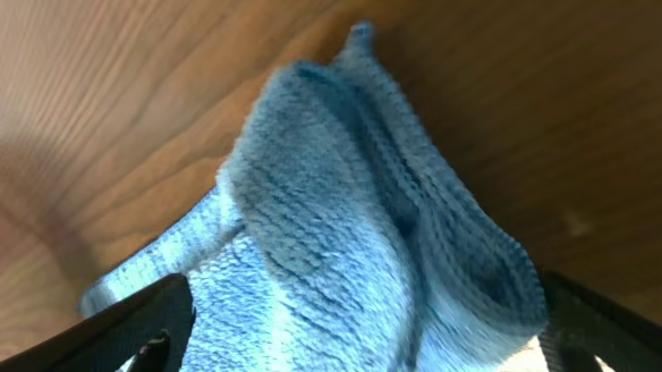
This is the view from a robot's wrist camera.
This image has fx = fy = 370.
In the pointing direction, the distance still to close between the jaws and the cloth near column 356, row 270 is 0.3 in.
